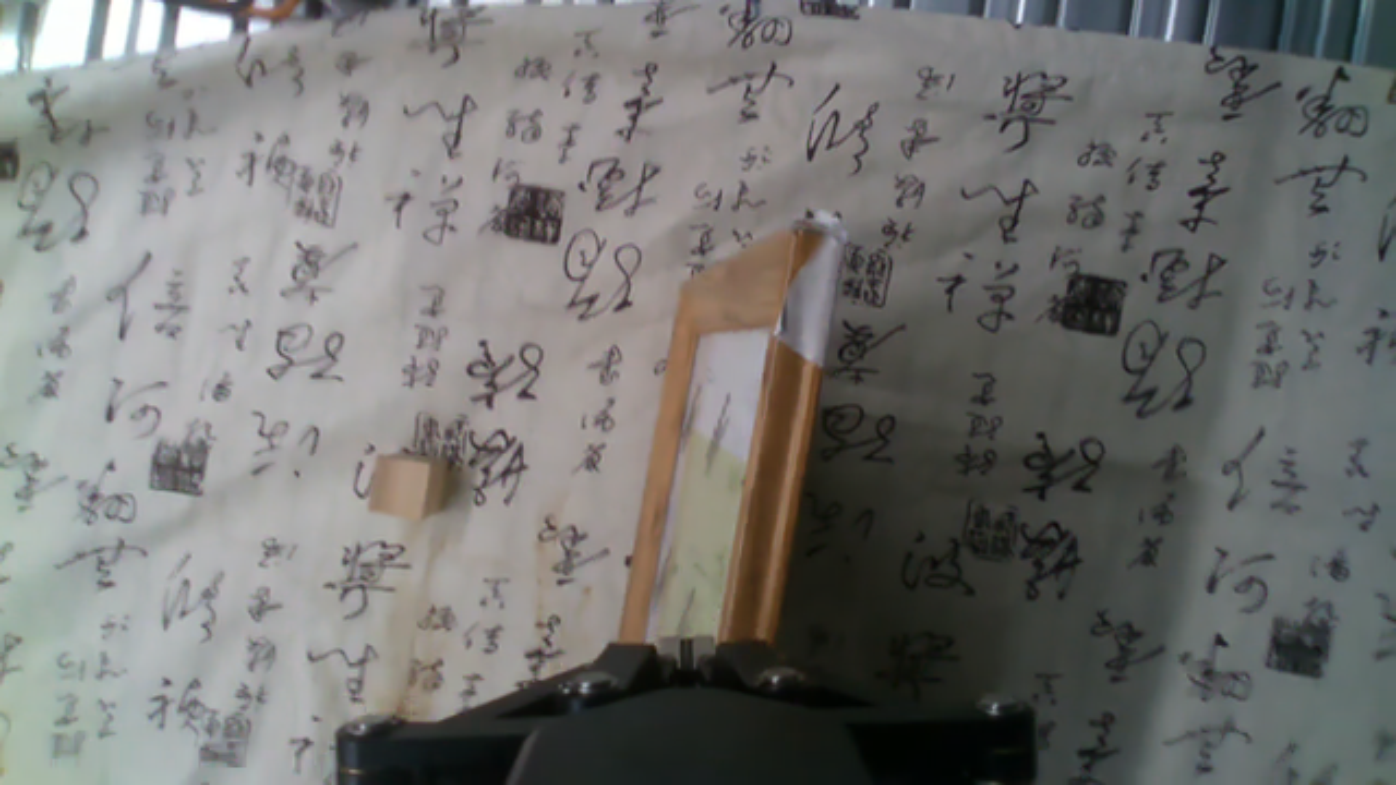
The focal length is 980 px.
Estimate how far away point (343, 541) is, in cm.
54.3
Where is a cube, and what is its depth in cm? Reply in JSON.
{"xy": [408, 476], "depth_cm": 51.5}
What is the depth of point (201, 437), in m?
0.547
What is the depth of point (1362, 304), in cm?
52.5
